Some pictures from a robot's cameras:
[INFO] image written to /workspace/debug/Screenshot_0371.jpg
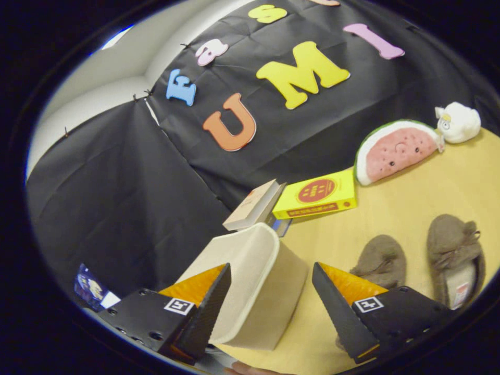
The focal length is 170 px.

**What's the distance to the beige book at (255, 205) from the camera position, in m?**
0.598

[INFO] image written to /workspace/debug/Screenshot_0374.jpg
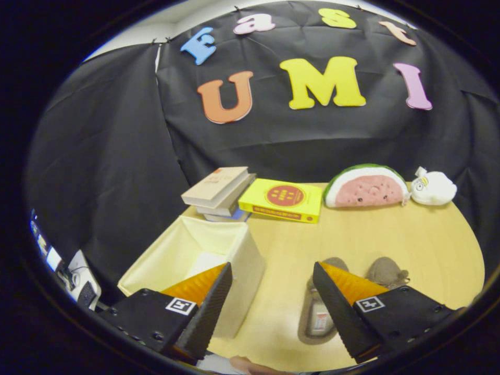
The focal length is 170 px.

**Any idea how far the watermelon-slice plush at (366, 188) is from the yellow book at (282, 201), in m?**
0.279

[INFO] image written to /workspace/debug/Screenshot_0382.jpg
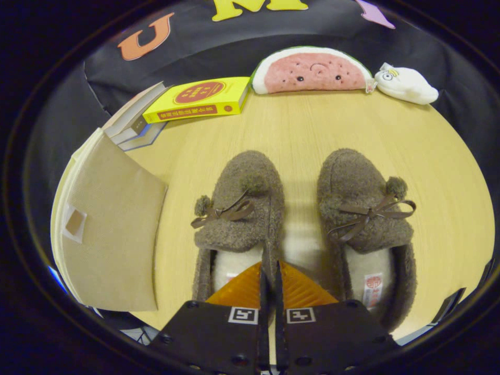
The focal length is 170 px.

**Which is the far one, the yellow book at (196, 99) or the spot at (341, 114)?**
yellow book at (196, 99)

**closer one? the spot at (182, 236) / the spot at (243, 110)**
spot at (182, 236)

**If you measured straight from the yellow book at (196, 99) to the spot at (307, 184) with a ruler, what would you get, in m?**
0.346

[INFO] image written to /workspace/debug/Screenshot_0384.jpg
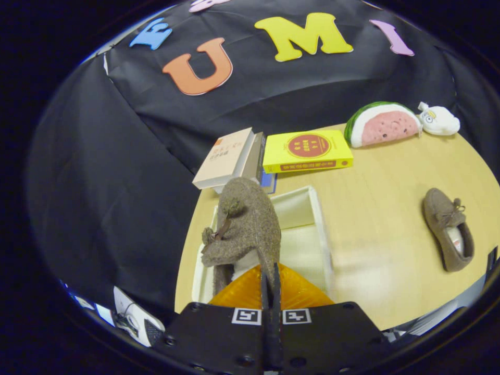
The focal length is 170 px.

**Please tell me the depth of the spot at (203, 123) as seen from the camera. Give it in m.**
0.795

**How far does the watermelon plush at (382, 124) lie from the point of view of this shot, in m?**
0.366

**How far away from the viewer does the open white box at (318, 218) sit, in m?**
0.210

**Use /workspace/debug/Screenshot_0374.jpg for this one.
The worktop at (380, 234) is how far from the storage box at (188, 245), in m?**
0.516

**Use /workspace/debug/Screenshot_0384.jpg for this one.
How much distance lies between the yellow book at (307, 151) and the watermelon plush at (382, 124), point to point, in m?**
0.283

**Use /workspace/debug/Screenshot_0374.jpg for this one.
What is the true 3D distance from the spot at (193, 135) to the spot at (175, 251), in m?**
0.829

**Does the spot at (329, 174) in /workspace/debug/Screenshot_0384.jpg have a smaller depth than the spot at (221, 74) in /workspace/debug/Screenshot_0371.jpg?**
yes

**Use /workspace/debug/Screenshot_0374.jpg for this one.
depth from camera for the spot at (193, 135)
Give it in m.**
0.950

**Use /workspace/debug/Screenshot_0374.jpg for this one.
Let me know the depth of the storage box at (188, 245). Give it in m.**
0.373

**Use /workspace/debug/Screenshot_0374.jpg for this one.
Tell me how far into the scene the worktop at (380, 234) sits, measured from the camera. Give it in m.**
0.342

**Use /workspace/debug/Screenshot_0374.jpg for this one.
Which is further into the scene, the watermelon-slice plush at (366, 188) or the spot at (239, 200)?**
spot at (239, 200)

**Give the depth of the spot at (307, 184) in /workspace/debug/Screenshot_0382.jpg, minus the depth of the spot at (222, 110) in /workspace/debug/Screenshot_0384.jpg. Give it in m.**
-0.523

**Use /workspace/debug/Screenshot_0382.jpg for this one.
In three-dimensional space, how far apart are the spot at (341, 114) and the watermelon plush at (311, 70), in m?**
0.145

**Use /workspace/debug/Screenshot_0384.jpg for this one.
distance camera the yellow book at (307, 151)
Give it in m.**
0.484

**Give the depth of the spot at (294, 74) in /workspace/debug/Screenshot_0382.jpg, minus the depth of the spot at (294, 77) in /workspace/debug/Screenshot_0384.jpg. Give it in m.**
-0.272

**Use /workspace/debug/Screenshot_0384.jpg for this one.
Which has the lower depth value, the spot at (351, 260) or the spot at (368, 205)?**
spot at (351, 260)

